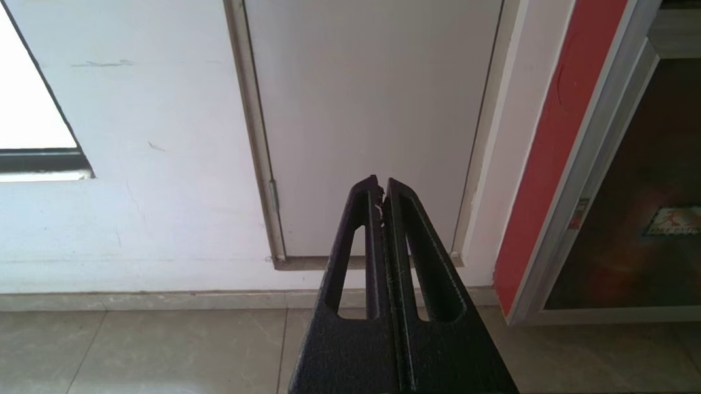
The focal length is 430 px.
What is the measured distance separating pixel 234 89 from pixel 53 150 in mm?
567

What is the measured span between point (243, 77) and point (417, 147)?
0.44 m

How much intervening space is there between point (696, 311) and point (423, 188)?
787 millimetres

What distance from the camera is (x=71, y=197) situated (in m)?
1.10

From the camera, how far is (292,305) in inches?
53.73

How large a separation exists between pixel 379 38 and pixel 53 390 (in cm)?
131.8

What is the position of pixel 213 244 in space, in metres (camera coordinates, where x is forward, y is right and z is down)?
(1.215, -0.395, 0.136)

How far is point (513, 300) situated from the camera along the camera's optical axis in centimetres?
110.9

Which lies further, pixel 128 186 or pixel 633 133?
pixel 128 186

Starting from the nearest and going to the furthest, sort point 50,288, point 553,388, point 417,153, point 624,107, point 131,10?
point 624,107 → point 131,10 → point 417,153 → point 553,388 → point 50,288

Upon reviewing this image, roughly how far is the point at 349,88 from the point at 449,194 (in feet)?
1.33

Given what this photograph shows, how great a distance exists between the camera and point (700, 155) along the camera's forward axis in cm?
80.4

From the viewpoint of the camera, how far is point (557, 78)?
0.87 meters

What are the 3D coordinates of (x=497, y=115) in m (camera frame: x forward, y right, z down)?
(0.969, 0.334, -0.185)

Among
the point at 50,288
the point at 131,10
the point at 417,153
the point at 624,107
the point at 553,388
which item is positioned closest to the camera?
the point at 624,107

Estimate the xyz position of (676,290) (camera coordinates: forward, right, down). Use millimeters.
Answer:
(1071, 829, 239)

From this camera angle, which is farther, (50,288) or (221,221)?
(50,288)

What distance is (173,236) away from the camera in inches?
47.04

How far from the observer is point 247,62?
909 mm

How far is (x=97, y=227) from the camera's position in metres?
1.17

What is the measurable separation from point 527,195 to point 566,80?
0.29 metres

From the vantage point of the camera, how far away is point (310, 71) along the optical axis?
92.3cm

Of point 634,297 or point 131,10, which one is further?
point 634,297
